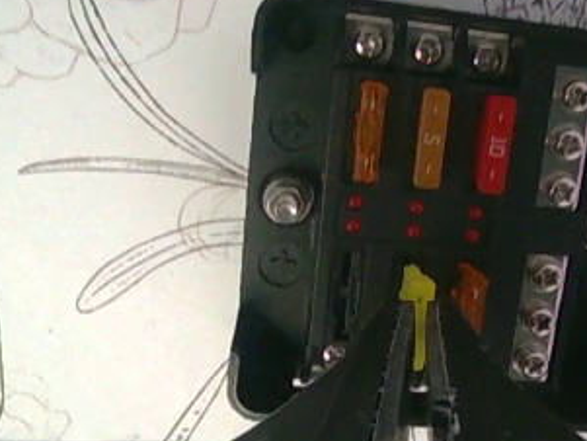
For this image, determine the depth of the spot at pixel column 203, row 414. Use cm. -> About 19.5 centimeters
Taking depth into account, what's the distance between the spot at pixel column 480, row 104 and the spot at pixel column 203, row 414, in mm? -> About 102 millimeters
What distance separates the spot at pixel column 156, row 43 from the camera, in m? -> About 0.174 meters
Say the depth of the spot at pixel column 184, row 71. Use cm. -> About 17.6 centimeters
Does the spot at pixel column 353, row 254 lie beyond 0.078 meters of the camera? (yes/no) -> Yes
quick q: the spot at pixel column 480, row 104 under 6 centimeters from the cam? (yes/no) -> No
